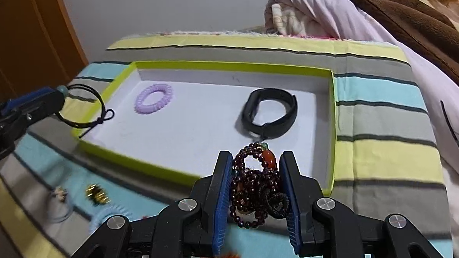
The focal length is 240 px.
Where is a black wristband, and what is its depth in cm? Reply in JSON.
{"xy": [269, 130], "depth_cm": 22.7}
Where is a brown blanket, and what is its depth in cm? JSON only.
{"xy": [413, 30], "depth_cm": 45.0}
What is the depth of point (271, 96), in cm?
27.2
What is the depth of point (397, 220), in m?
0.061
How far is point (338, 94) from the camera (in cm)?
27.4
